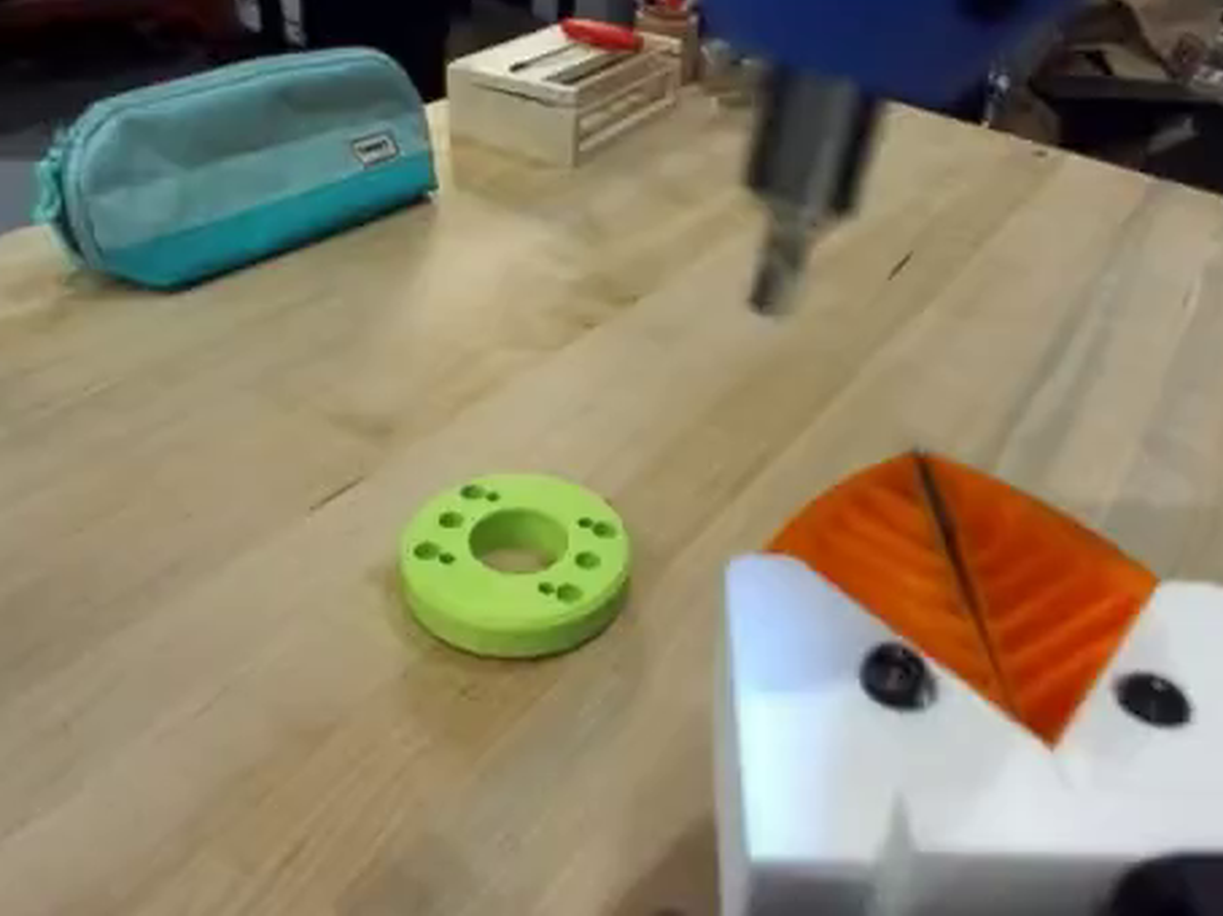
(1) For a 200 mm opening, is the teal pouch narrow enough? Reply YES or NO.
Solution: YES
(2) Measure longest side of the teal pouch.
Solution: 221 mm
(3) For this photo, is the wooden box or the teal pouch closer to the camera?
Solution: the teal pouch
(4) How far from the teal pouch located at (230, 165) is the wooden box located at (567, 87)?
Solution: 243 mm
